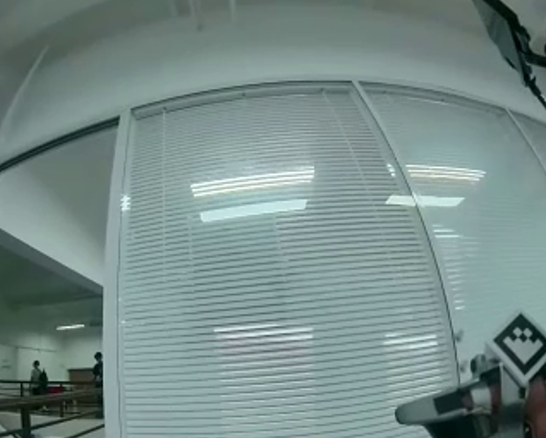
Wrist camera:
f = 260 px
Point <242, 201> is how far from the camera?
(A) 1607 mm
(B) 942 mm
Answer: (B) 942 mm
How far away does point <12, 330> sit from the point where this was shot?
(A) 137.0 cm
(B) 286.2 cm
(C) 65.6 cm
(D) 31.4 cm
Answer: (B) 286.2 cm
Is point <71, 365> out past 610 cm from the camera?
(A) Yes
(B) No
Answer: (B) No
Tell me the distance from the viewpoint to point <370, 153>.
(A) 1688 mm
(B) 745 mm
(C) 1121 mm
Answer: (C) 1121 mm
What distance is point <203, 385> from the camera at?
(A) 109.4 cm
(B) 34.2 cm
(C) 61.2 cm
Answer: (C) 61.2 cm
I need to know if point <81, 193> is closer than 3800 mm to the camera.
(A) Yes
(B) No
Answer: (A) Yes
